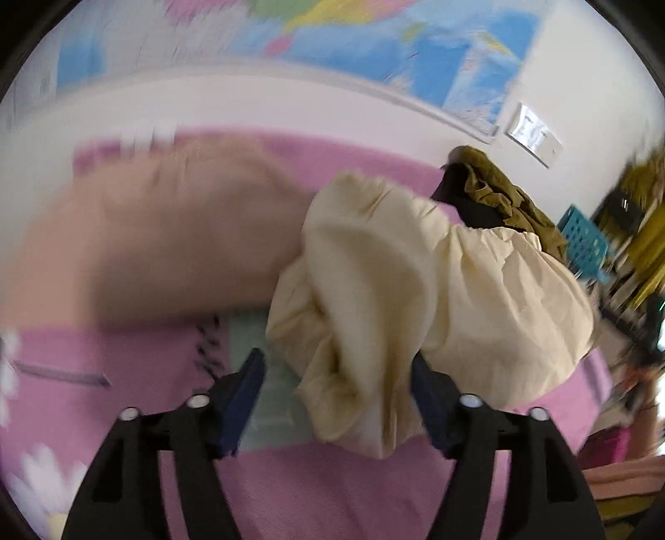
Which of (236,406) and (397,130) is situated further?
(397,130)

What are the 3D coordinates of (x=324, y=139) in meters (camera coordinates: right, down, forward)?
(-0.012, -0.227, 0.351)

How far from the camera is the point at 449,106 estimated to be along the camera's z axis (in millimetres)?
330

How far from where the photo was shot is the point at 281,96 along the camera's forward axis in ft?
0.932

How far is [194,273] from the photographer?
0.157 metres

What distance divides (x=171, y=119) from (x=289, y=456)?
42.3cm

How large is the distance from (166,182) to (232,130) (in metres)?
0.164

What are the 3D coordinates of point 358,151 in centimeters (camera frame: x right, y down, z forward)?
(4.2, -21.8, 37.3)

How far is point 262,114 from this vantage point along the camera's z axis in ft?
0.978

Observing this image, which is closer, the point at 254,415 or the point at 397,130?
the point at 254,415

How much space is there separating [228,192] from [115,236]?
108 mm

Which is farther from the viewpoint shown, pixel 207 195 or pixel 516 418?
pixel 207 195

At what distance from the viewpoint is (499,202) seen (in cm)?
36.7

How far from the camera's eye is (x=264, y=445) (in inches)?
5.35

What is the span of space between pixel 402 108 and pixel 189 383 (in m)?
0.449

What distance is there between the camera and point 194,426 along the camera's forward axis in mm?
59

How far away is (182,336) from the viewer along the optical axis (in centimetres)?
16.1

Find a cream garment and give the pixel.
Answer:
(416,291)
